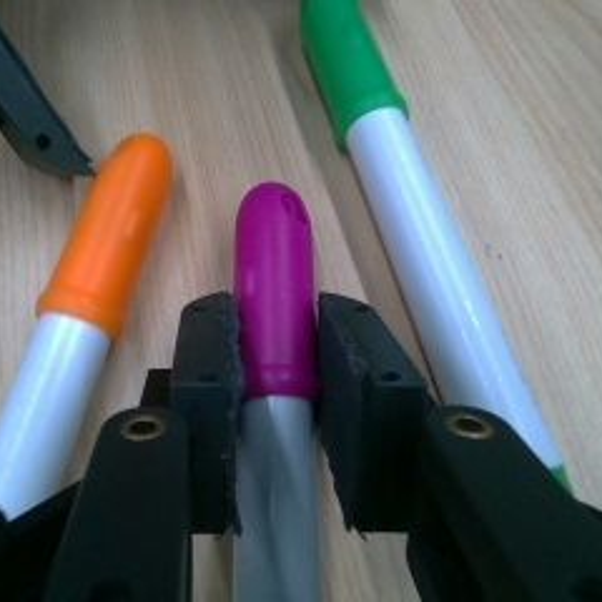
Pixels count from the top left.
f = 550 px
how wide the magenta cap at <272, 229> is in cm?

approximately 1.3cm

